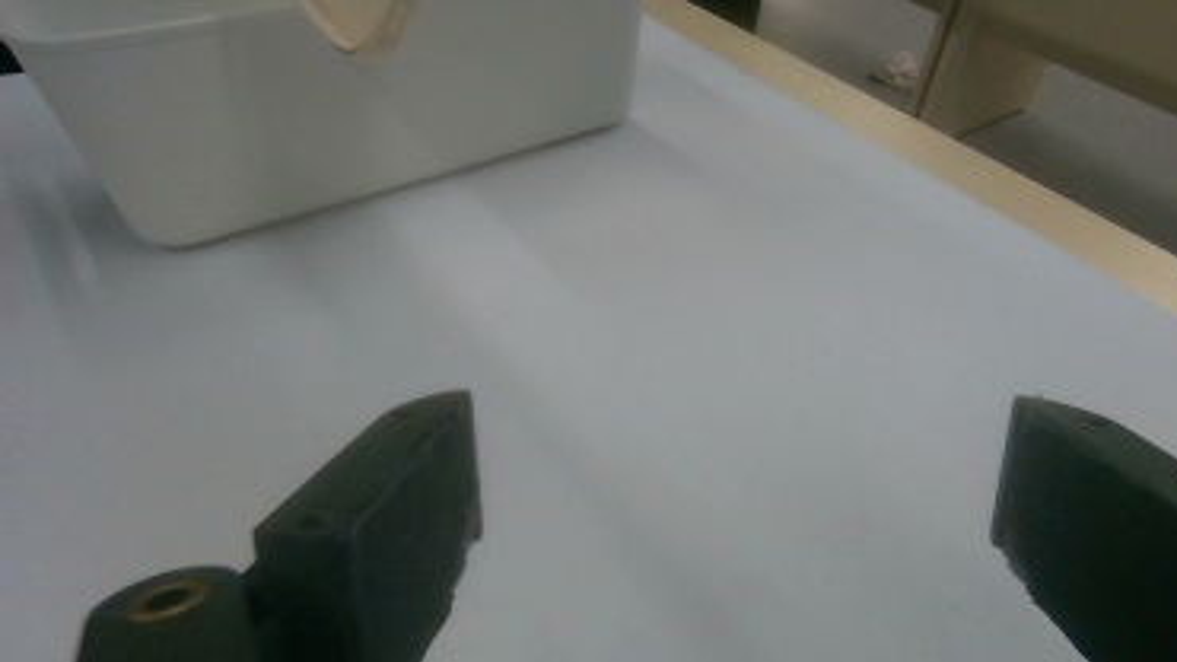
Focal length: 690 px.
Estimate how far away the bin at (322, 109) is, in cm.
31.0
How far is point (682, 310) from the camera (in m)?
0.309
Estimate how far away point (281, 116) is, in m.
0.291
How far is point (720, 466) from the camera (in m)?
0.252
